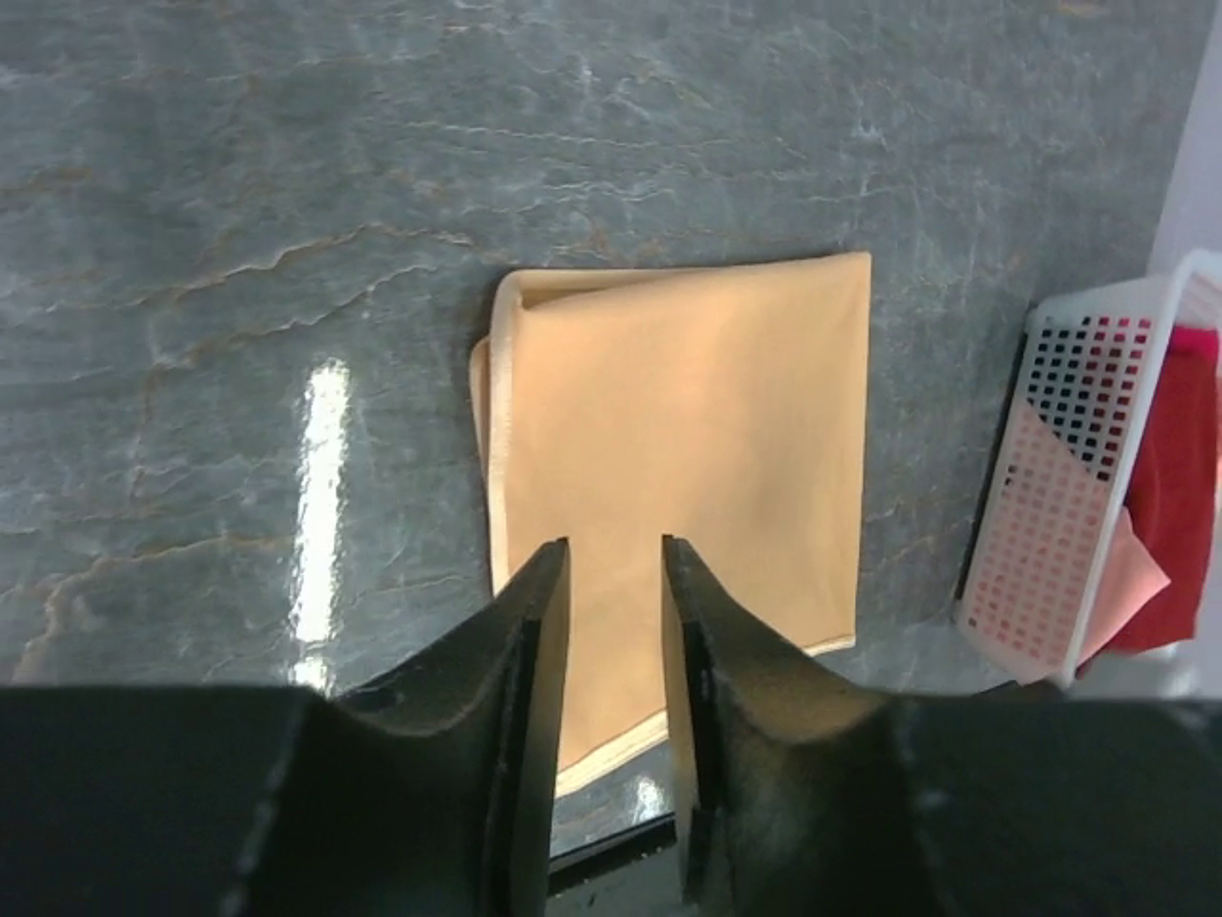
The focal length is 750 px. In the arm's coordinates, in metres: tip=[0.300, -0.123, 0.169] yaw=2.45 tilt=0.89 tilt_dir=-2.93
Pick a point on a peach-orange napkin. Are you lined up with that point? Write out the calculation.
Peach-orange napkin: pixel (652, 402)
Where the gripper would land, going straight down: (351, 435)
Gap right in the image ≈ 0.143 m
Gap up in the image ≈ -0.001 m
Image right, in the arm's axes = (cos(yaw), sin(yaw)) = (cos(2.45), sin(2.45)) = (-0.770, 0.638)
Image up, in the arm's axes = (-sin(yaw), cos(yaw)) = (-0.638, -0.770)
Move = gap right · image right + gap up · image up = 0.143 · (-0.770, 0.638) + (-0.001) · (-0.638, -0.770) = (-0.109, 0.092) m
Goal = tip + move = (0.300, -0.123) + (-0.109, 0.092) = (0.191, -0.031) m
Length of the move = √((-0.109)² + 0.092²) = 0.143 m
Lined up (within 0.02 m)? 0.143 ≥ 0.02, so no
